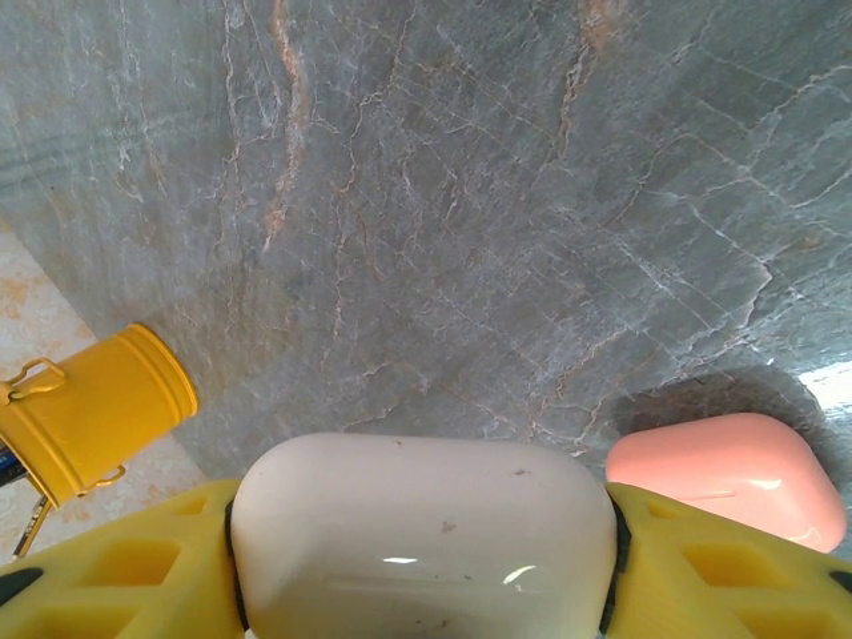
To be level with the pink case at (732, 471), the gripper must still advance 0.038 m.
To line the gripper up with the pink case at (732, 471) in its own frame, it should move 0.081 m to the right and 0.026 m down.
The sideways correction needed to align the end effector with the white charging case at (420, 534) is 0.002 m to the left.
